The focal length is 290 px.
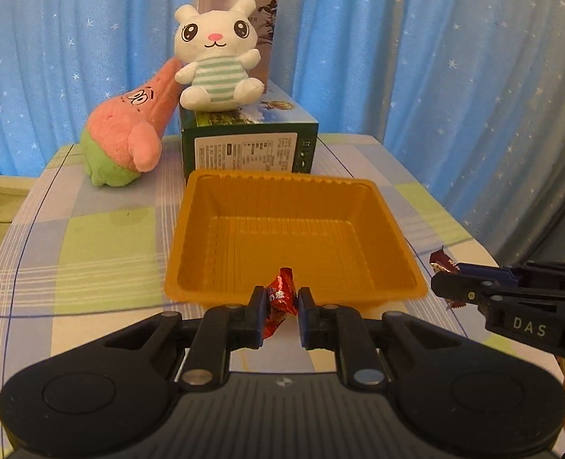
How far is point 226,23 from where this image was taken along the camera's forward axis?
12.85 inches

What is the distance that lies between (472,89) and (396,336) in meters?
0.85

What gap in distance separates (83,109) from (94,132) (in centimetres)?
42.7

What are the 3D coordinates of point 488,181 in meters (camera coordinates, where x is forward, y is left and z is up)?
(0.906, -0.787, 0.177)

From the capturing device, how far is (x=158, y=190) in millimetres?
453

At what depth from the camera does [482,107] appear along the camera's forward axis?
69.5cm

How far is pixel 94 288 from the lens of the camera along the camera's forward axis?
30.4cm

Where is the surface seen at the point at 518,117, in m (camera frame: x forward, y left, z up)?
(0.701, -0.807, 0.375)

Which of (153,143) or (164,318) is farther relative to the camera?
(153,143)

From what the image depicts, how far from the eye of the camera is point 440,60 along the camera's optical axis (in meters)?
0.62

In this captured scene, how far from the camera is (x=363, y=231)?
16.55 inches

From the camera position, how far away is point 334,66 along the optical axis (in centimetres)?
68.4

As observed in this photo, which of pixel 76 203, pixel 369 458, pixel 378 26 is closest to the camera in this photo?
pixel 369 458

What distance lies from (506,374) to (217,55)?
1.399 feet

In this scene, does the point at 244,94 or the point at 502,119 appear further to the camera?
the point at 502,119

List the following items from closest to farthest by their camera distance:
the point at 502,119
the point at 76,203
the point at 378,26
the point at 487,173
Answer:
the point at 76,203 < the point at 378,26 < the point at 502,119 < the point at 487,173

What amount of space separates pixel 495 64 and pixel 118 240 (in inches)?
40.47

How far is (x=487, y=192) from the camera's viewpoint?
3.060 ft

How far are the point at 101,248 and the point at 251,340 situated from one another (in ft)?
1.15

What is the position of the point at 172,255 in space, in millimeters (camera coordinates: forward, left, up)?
(281, 111, -27)

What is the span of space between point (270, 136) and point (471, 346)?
1.280ft

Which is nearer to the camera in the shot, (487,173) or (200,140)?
(200,140)

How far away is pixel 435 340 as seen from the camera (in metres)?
0.08
